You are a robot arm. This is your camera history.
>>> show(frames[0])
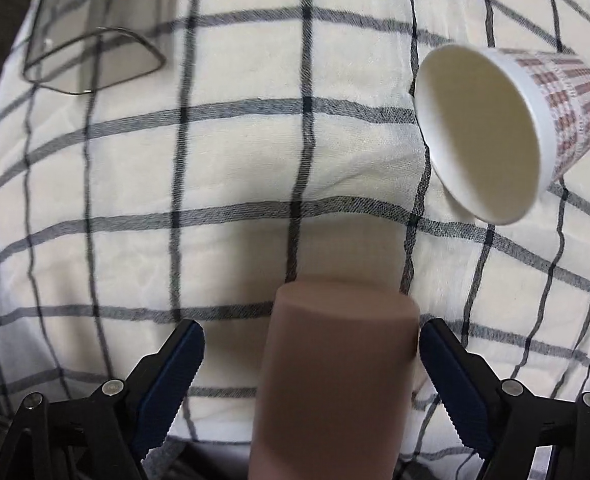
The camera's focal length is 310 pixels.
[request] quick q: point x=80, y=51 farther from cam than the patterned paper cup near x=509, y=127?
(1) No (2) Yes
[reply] (2)
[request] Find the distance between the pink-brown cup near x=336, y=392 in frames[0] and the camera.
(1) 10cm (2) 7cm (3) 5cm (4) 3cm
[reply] (1)
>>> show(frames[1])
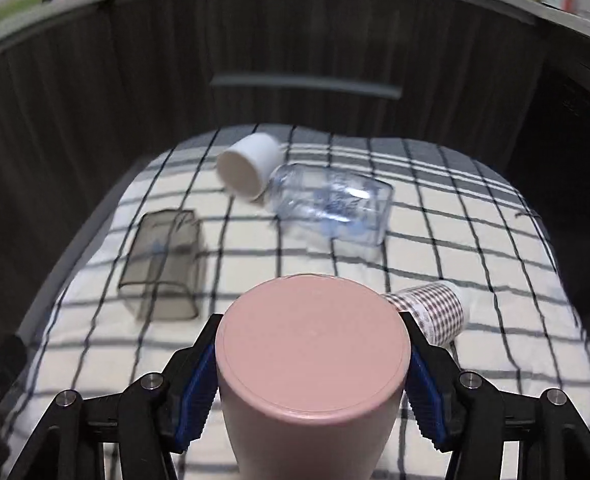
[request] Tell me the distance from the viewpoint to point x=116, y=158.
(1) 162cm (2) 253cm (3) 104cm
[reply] (3)
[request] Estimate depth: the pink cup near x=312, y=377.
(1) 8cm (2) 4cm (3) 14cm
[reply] (1)
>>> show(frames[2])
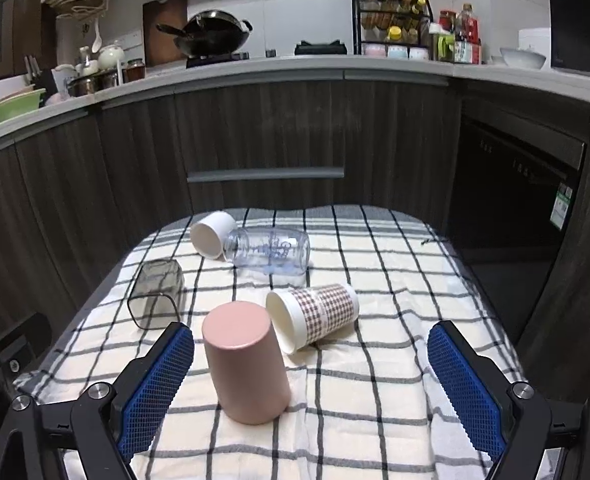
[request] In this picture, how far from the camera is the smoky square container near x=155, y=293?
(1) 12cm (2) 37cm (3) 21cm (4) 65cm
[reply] (2)
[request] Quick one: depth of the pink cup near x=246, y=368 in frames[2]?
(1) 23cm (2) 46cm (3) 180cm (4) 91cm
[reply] (1)
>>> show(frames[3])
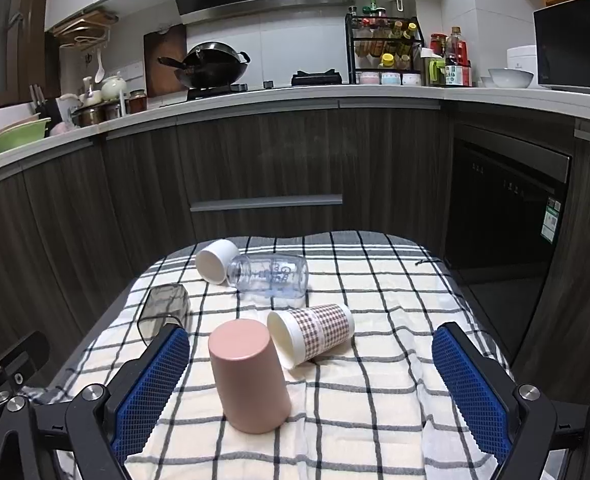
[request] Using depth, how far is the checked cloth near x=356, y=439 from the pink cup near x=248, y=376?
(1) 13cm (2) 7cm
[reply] (1)
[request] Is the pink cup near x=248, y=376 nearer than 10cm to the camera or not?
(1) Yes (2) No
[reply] (2)
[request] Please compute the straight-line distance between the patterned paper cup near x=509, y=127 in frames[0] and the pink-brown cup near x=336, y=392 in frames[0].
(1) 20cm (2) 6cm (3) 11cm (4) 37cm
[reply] (3)
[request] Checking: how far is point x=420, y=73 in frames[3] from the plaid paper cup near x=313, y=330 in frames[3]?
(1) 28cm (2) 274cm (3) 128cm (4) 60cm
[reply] (3)
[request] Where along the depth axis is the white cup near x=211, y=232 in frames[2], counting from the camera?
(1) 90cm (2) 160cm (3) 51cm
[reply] (3)
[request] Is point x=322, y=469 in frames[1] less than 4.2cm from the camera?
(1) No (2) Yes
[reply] (1)
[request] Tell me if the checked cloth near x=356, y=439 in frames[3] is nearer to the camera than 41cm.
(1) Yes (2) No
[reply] (1)
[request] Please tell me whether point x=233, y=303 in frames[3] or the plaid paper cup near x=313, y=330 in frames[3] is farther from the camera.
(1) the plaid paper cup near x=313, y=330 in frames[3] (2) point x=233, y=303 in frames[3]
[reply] (2)
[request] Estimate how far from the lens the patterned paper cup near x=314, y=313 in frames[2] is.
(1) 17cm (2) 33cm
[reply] (2)
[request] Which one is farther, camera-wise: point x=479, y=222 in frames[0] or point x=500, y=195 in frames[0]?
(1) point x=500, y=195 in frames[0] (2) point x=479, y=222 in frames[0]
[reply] (2)
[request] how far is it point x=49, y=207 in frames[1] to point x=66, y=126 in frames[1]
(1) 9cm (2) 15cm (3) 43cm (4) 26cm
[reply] (4)
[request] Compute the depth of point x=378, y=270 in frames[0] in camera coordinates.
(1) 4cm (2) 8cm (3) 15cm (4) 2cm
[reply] (3)
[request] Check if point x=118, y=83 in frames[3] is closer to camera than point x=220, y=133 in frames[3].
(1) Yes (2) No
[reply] (2)
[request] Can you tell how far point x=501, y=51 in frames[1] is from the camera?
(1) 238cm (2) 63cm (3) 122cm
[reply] (2)
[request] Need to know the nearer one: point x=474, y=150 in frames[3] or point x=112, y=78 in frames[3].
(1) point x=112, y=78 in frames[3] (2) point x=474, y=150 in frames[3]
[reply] (2)
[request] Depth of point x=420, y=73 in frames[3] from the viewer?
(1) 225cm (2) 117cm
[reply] (2)
